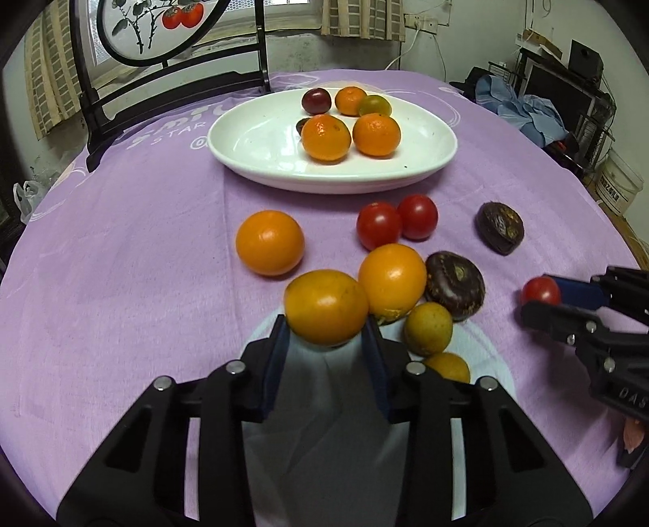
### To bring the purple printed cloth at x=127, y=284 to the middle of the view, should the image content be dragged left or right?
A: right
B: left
A

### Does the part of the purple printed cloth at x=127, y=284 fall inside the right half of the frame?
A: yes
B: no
B

